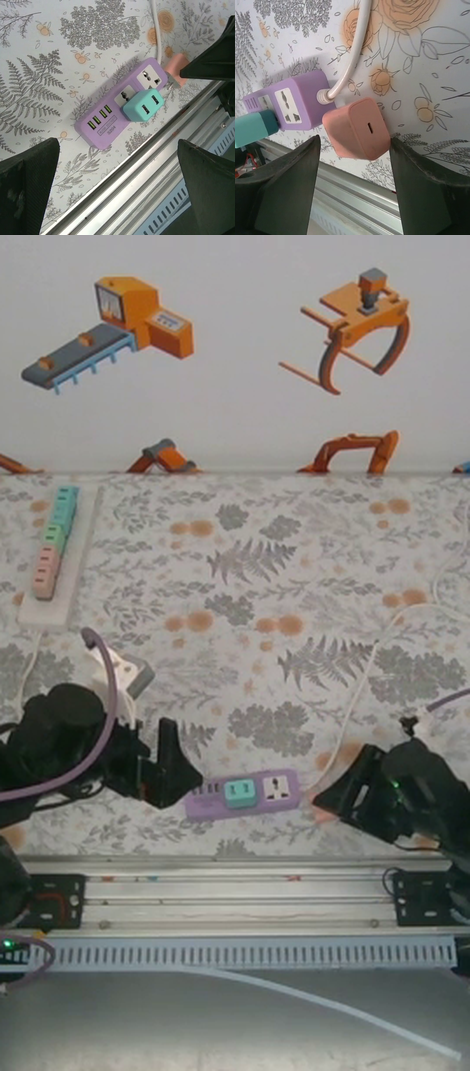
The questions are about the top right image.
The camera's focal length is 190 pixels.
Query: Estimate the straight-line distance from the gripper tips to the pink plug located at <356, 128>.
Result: 1.1 in in a straight line.
